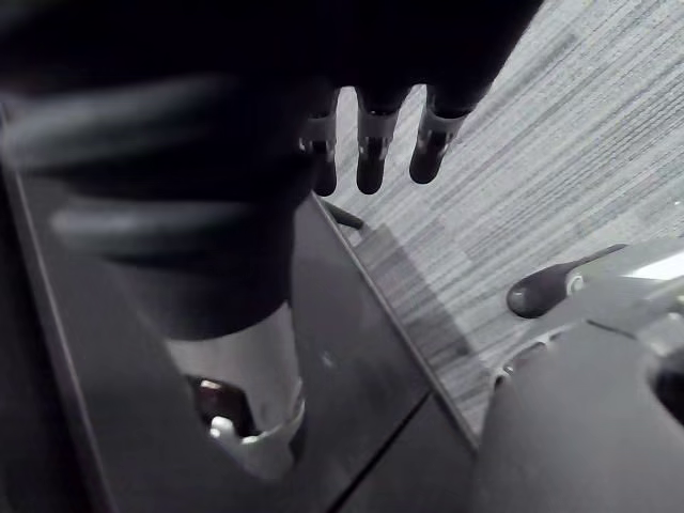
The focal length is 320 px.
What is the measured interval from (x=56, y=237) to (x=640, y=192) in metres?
0.688

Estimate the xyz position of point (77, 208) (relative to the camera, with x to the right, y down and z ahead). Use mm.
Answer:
(-43, -10, 54)

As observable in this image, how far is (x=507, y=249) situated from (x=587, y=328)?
0.460 m

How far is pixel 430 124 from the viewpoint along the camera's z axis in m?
0.137

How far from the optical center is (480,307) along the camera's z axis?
589 mm

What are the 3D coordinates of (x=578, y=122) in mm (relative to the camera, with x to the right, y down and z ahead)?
(397, -234, 515)

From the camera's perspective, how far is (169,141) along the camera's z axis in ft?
0.144

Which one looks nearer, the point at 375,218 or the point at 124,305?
the point at 124,305

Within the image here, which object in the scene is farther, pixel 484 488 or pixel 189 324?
pixel 484 488

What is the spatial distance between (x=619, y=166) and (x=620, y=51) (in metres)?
0.180

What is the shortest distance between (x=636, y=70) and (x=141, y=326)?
0.722 meters

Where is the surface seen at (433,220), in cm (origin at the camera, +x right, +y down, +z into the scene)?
(19.8, -9.3, 63.3)

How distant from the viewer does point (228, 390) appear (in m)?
0.078

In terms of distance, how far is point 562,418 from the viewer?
0.382 ft

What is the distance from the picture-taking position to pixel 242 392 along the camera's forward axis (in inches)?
3.12

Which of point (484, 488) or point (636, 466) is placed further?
point (484, 488)

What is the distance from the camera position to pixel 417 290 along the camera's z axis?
65.6 cm

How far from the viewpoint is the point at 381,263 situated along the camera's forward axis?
2.302ft

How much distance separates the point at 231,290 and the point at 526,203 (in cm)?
61.3

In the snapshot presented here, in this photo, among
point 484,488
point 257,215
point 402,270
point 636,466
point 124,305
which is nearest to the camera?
point 257,215

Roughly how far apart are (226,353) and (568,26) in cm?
73.9

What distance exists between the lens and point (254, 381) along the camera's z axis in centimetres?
7.9

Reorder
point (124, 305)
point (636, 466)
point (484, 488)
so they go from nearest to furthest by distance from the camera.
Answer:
point (636, 466)
point (484, 488)
point (124, 305)
